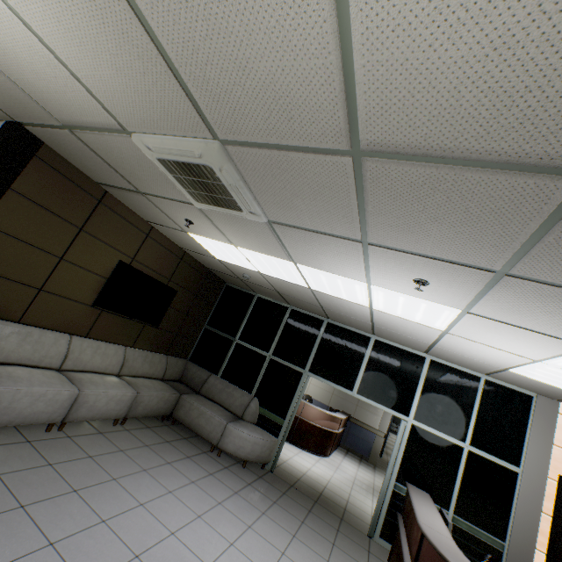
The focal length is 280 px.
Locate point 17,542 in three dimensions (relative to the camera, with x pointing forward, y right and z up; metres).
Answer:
(2.20, -2.07, -2.05)

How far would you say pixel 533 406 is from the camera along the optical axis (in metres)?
4.74

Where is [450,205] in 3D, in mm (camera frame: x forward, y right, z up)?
(1639, 986, 438)

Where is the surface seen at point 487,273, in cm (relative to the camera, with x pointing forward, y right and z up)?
(211, 155, 6)

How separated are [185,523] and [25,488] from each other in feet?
5.40

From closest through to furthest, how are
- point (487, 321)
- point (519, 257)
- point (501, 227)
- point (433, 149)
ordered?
point (433, 149)
point (501, 227)
point (519, 257)
point (487, 321)

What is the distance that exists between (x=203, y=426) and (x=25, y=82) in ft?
18.0

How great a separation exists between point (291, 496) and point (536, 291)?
16.4 feet

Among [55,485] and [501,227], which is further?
[55,485]

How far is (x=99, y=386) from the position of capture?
425 cm

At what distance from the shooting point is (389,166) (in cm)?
155

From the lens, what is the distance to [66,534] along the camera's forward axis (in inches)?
96.3

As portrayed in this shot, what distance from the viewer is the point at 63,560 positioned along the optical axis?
2.22 m

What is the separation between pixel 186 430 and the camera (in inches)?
226

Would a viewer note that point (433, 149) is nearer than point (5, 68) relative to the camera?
Yes

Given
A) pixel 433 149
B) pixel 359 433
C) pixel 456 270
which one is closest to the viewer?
pixel 433 149

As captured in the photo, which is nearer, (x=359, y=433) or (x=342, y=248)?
(x=342, y=248)

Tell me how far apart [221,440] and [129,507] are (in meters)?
2.32

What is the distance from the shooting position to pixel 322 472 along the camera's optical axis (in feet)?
22.5

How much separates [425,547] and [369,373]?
3.17 meters

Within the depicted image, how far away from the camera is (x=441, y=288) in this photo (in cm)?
265

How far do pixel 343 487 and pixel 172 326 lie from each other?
542cm

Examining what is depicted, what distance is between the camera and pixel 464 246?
6.33 ft
